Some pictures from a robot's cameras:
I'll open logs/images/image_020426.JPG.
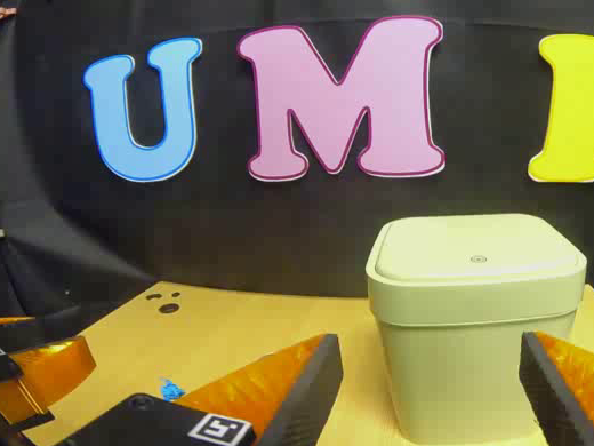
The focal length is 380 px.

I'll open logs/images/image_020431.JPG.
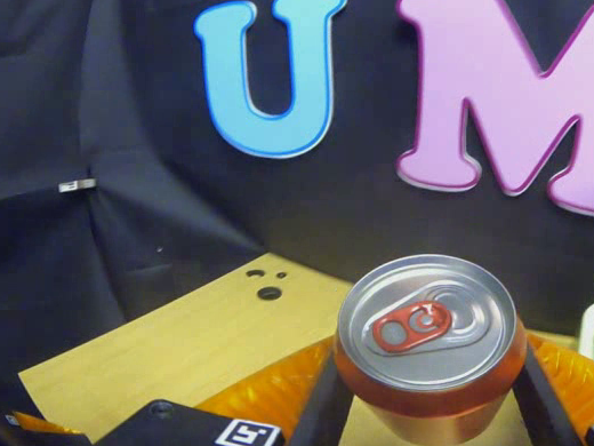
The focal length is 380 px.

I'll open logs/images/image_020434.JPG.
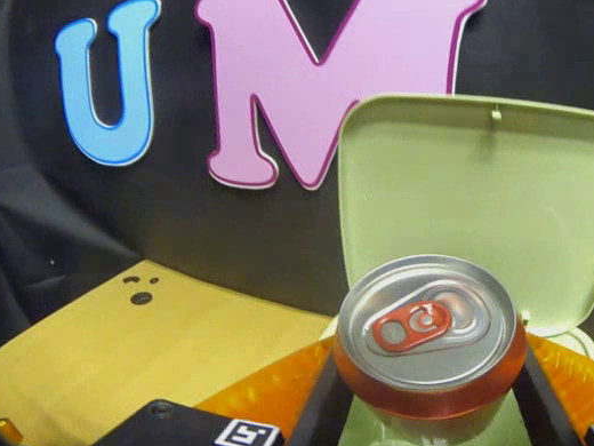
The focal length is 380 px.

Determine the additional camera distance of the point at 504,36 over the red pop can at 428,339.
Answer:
159 mm
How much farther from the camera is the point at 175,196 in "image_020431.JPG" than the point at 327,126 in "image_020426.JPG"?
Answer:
309 mm
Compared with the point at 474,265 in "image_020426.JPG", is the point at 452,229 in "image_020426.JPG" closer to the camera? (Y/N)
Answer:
N
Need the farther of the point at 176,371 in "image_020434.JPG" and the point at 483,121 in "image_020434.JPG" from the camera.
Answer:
the point at 176,371 in "image_020434.JPG"
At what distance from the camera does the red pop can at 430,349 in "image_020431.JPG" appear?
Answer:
90 mm
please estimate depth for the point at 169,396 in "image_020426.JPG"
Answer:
525 mm
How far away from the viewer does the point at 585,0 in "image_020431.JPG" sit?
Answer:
215 mm
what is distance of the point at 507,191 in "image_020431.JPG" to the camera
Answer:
390 mm
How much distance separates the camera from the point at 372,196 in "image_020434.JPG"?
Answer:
230 mm
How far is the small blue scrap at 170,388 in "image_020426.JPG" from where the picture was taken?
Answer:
548 mm
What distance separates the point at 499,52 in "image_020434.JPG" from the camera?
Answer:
261 mm
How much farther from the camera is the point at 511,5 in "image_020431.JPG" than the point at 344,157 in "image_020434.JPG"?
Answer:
48 mm
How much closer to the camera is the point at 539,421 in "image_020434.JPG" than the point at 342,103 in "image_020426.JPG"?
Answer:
487 mm
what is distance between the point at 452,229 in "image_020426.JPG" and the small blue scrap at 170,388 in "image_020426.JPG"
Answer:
544 mm
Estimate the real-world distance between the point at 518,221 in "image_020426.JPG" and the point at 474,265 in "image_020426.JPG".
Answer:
150 mm
